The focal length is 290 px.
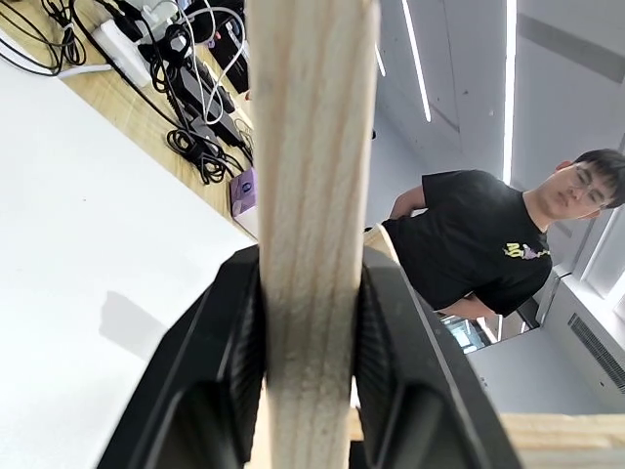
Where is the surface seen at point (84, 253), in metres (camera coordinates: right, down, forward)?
(-0.203, 0.010, 0.266)

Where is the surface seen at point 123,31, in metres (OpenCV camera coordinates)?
(-0.308, -0.347, 0.482)

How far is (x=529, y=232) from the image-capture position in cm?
102.3

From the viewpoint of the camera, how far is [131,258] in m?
0.309

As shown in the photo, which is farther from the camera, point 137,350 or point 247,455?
point 137,350

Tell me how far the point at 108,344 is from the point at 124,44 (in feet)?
1.567

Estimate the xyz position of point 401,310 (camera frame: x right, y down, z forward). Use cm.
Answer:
(1.9, 1.4, 6.2)

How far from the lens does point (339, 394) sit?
79 mm

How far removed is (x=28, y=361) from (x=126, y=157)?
0.272 m

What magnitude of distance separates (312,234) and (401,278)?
2.5cm

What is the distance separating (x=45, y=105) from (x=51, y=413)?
0.980 feet

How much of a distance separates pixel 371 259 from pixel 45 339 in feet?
0.815

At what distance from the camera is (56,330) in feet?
0.707

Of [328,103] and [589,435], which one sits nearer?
[328,103]

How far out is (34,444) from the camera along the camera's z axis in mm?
173

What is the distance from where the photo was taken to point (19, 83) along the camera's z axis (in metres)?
0.284

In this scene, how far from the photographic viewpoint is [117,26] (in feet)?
1.557

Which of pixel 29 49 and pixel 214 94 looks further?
pixel 214 94

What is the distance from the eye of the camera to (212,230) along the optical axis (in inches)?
19.15

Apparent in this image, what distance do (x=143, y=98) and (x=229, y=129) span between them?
0.874 ft

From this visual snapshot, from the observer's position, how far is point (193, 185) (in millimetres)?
520

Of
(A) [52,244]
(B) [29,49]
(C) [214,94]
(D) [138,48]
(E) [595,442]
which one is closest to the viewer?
(E) [595,442]

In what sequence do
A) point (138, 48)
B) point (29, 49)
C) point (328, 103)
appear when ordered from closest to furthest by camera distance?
1. point (328, 103)
2. point (29, 49)
3. point (138, 48)
